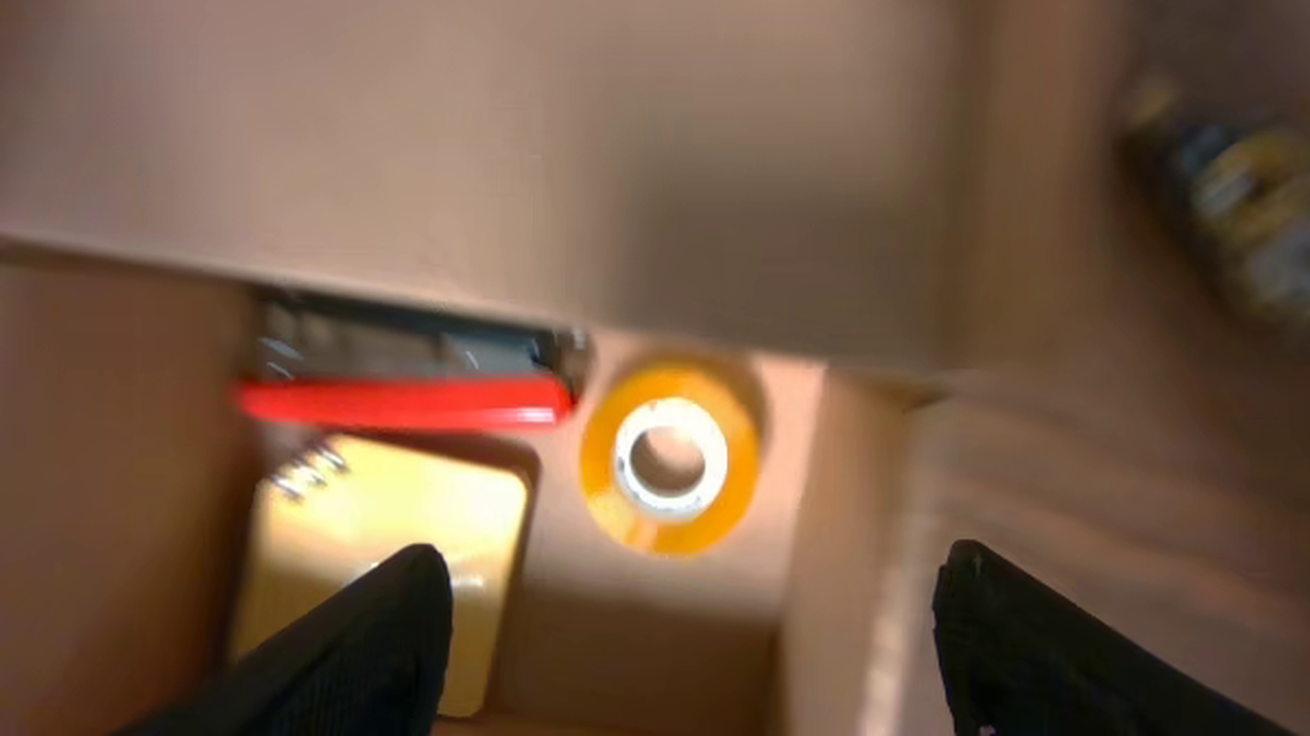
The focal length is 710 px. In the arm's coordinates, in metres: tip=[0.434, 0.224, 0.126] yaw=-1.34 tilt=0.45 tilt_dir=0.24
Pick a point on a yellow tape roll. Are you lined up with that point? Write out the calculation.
Yellow tape roll: at (673, 457)
Spot straight below the gripper: (688, 454)
Gap right in the picture ~ -0.005 m
Gap up in the picture ~ -0.001 m
Picture right, in the arm's axes = (cos(yaw), sin(yaw)) = (cos(-1.34), sin(-1.34)) = (0.229, -0.973)
Picture up, in the arm's axes = (-sin(yaw), cos(yaw)) = (0.973, 0.229)
Move = gap right * picture right + gap up * picture up = -0.005 * (0.229, -0.973) + (-0.001) * (0.973, 0.229) = (-0.002, 0.005) m
New position = tip + move = (0.434, 0.224) + (-0.002, 0.005) = (0.432, 0.229) m
Distance to move = sqrt((-0.002)**2 + 0.005**2) = 0.005 m
Lined up (within 0.02 m)? 0.005 < 0.02, so yes
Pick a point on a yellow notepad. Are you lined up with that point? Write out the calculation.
Yellow notepad: at (422, 505)
Spot straight below the gripper: (688, 454)
Gap right in the picture ~ -0.084 m
Gap up in the picture ~ -0.015 m
Picture right, in the arm's axes = (cos(yaw), sin(yaw)) = (cos(-1.34), sin(-1.34)) = (0.229, -0.973)
Picture up, in the arm's axes = (-sin(yaw), cos(yaw)) = (0.973, 0.229)
Move = gap right * picture right + gap up * picture up = -0.084 * (0.229, -0.973) + (-0.015) * (0.973, 0.229) = (-0.034, 0.078) m
New position = tip + move = (0.434, 0.224) + (-0.034, 0.078) = (0.400, 0.302) m
Distance to move = sqrt((-0.034)**2 + 0.078**2) = 0.085 m
Lined up (within 0.02 m)? 0.085 >= 0.02, so no
